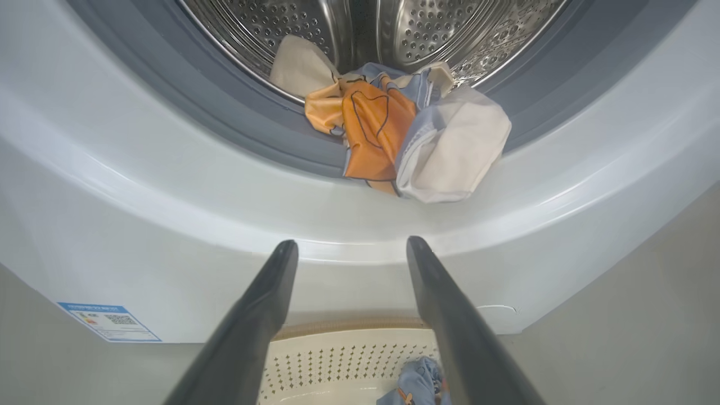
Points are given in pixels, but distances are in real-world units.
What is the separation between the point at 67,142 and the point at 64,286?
0.15 metres

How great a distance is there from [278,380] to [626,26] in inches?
16.70

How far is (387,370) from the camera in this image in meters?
0.35

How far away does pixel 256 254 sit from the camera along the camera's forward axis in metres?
0.22

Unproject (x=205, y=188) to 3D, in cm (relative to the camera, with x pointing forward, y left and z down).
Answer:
(19.4, 10.8, -0.4)

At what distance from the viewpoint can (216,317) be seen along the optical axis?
286mm

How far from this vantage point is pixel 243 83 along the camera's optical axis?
203mm

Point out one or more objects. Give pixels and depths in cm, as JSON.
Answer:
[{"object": "grey gasket", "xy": [225, 112], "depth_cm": 16.1}, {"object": "blue label sticker", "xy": [109, 322], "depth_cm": 27.2}]

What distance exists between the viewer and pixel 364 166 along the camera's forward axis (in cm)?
17.9

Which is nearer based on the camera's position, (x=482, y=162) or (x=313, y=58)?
(x=482, y=162)

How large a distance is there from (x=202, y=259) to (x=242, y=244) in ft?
0.12

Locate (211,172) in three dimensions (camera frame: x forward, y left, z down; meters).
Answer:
(0.187, 0.099, -0.014)

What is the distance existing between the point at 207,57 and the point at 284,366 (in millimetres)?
302

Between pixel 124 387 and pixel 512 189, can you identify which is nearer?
pixel 512 189

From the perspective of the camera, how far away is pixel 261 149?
17.9 cm

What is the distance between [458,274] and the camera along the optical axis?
10.61 inches

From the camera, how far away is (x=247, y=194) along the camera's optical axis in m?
0.20

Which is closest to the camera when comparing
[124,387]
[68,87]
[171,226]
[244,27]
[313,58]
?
[68,87]
